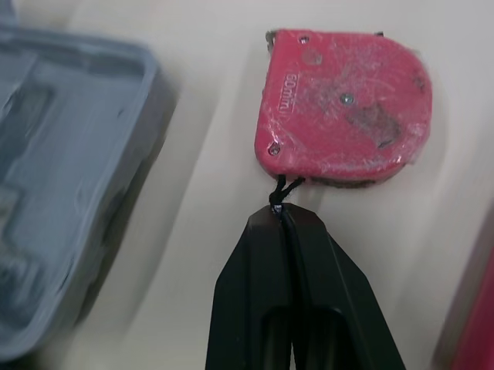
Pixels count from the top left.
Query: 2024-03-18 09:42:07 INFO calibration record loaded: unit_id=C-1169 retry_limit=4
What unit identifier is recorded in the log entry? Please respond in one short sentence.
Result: The recorded unit identifier is C-1169.
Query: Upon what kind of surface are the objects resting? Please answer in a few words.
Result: A plain, off-white surface
Query: Does the tape measure at pixel [343, 109] surpass 10 cm in width? True or false?
Result: false
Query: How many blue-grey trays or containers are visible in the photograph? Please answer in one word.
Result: One
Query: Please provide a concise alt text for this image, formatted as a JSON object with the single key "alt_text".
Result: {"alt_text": "A black gripper holding the dark cord of a worn pinkish-red tape measure."}
